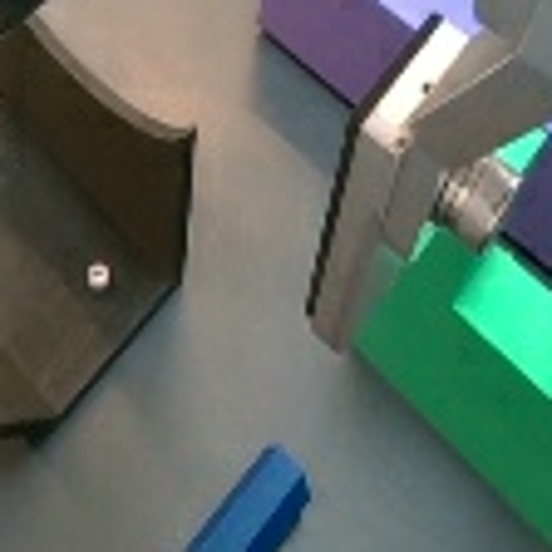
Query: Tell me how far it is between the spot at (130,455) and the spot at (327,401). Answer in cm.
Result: 8.4 cm
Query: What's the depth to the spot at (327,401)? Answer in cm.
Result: 33.1 cm
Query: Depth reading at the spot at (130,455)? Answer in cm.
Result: 30.4 cm
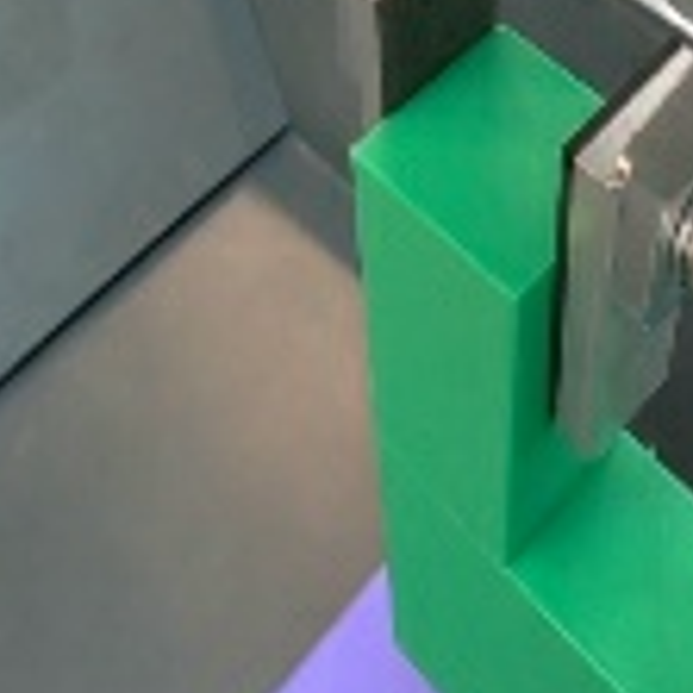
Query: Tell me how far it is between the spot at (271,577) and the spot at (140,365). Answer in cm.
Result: 12.7 cm
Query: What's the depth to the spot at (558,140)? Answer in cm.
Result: 13.8 cm
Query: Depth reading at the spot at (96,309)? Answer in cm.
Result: 56.5 cm
